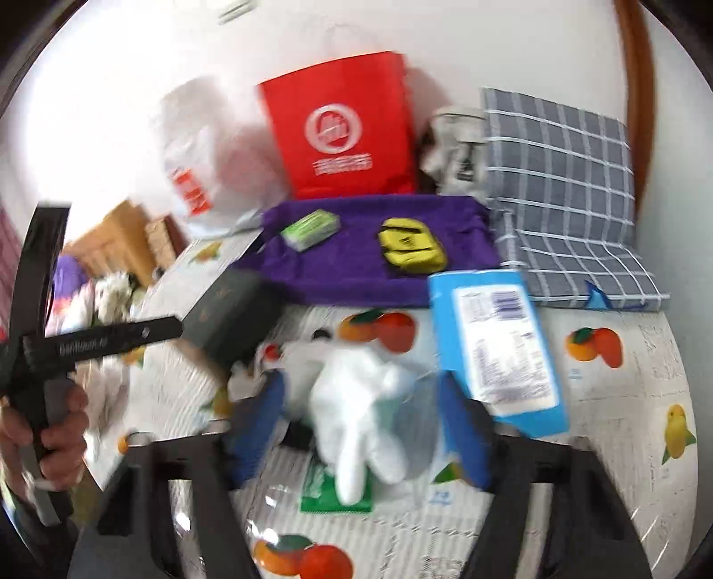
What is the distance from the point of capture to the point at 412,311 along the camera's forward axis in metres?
0.30

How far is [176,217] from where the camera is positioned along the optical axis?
73.4 cm

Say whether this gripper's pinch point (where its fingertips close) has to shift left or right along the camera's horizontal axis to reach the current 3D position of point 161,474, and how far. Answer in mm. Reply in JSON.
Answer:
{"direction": "left", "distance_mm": 63}

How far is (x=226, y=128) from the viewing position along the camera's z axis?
36.2 centimetres

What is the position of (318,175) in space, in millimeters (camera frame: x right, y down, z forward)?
(-78, -226, 444)

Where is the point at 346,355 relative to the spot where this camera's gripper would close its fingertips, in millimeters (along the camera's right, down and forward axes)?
(-13, 3, 74)

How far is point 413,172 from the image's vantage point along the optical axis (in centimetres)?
41.8

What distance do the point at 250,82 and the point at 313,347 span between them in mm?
580

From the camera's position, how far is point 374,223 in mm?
423

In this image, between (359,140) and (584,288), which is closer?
(584,288)

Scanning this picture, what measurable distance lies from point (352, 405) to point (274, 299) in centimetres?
17.8

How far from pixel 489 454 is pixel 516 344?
0.14 m

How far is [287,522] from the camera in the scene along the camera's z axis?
6.46 inches

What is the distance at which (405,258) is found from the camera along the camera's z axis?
0.31m

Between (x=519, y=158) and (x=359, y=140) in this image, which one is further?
(x=359, y=140)

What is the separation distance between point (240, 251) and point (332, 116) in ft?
0.92

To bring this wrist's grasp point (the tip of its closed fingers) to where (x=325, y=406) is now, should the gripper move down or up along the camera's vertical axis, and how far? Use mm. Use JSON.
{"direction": "down", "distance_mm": 38}

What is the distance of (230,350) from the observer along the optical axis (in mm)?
252

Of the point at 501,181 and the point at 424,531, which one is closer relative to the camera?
the point at 424,531

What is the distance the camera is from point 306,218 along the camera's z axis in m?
0.41

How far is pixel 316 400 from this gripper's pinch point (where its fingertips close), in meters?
0.08

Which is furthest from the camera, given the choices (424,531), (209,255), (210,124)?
(209,255)

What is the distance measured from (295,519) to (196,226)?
0.57 metres

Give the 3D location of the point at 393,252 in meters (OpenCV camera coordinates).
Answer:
(0.036, -0.059, 0.316)

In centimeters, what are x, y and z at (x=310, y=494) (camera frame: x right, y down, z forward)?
(-4.0, 14.7, 17.1)

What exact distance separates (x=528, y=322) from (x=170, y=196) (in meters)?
0.96

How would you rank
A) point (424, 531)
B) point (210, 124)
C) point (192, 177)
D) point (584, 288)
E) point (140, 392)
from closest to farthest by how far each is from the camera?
point (424, 531) < point (584, 288) < point (140, 392) < point (210, 124) < point (192, 177)
